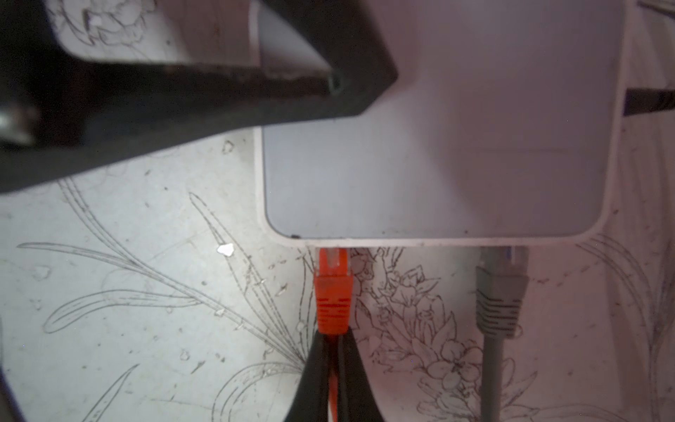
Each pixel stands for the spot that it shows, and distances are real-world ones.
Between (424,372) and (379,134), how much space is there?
0.094 m

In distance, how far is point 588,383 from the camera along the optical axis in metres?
0.100

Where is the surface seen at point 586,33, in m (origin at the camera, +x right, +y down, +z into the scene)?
(0.069, -0.043, 0.064)

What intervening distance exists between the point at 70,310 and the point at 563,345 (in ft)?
0.664

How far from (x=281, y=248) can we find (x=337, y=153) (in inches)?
1.75

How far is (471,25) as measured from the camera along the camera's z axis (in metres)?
0.063

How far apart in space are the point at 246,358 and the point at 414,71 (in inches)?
4.54

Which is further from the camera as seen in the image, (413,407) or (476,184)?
(413,407)

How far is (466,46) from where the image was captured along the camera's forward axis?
6.4 centimetres

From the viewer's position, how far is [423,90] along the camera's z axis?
65 mm

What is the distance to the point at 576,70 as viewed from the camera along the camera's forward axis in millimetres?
65

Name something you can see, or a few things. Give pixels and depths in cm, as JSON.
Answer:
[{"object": "grey plug", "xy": [501, 291], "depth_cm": 8.1}, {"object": "switch", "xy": [474, 164], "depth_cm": 6.8}]

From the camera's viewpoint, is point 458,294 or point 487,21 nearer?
point 487,21

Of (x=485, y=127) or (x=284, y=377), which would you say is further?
(x=284, y=377)

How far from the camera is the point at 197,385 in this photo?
0.329ft

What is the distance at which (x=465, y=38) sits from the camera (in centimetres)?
6.4

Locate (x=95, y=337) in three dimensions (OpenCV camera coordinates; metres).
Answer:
(-0.097, 0.051, 0.098)

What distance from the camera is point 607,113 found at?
66 millimetres
